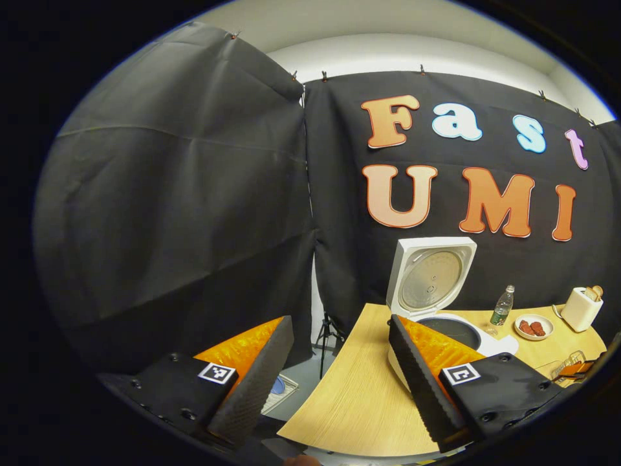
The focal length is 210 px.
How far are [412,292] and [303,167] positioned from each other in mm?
806

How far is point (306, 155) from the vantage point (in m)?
0.994

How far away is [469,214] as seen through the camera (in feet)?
2.154

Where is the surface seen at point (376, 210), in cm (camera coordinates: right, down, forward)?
(29.2, -11.5, 88.7)

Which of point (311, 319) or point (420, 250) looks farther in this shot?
point (311, 319)

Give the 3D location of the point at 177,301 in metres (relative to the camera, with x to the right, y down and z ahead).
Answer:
(-0.332, 0.184, 0.405)

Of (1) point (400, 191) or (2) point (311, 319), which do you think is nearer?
(1) point (400, 191)

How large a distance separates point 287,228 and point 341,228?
305mm

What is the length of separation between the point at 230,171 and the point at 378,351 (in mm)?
772

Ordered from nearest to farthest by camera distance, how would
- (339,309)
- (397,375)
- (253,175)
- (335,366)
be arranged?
(397,375), (335,366), (253,175), (339,309)

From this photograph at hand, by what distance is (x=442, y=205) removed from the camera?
0.720 meters

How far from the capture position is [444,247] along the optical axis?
0.398m

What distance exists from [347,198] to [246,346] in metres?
0.953

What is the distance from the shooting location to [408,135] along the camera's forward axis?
746 mm

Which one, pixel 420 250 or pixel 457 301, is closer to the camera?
pixel 420 250

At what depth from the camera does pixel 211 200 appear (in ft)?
1.686

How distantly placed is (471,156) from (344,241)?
77.4 cm

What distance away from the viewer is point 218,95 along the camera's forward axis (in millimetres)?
462

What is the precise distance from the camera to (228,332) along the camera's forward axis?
54.7cm

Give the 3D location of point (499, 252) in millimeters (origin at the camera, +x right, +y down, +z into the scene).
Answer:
(787, 95, 598)

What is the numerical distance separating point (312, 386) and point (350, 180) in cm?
147.3

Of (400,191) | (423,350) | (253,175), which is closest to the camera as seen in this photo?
(423,350)

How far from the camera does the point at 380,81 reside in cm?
74.1
